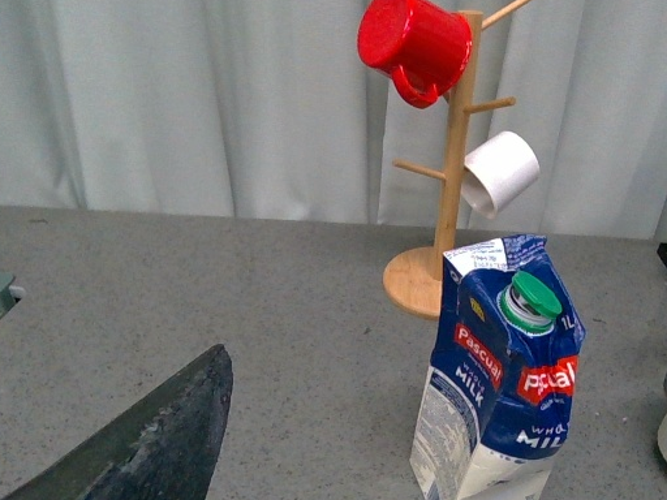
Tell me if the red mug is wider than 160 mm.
No.

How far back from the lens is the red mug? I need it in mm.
397

